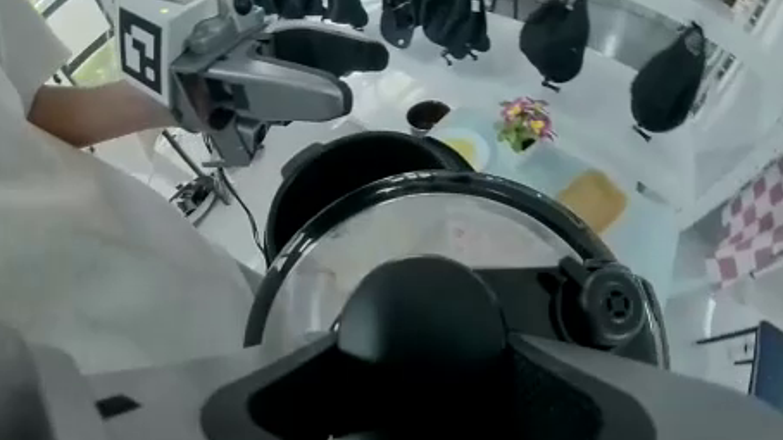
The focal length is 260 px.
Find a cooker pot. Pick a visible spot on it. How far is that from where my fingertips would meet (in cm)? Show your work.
Where the fingertips would meet: at (413, 331), depth ≈ 10.7 cm
Cooker pot: at (331, 169), depth ≈ 32.8 cm
Forward = object depth - fingertip depth = 32.8 - 10.7 = 22.1 cm
Right of the fingertips ≈ -12.3 cm
Down from the fingertips ≈ -10.5 cm
Straight-line distance = sqrt(forward^2 + right^2 + down^2) = sqrt(22.1^2 + (-12.3)^2 + (-10.5)^2) = 27.4 cm
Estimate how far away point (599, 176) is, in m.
0.490
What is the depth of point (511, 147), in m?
0.494
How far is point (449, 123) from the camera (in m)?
0.627
